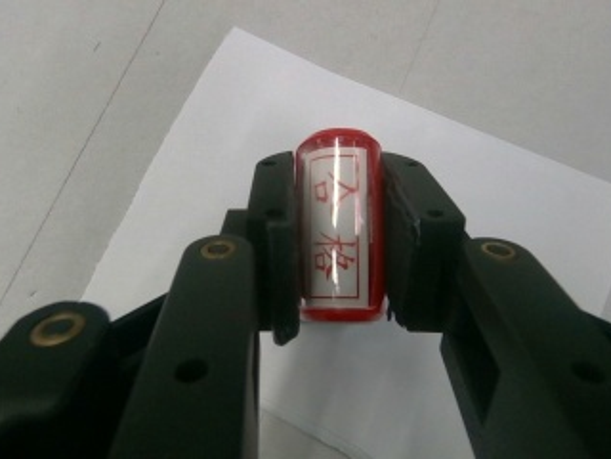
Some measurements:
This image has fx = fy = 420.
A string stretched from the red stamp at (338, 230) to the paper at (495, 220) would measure 6.1cm.
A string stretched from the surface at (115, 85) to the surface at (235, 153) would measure 5.0cm.
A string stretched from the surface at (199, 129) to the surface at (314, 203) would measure 5.8cm.
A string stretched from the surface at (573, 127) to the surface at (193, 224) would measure 13.0cm.
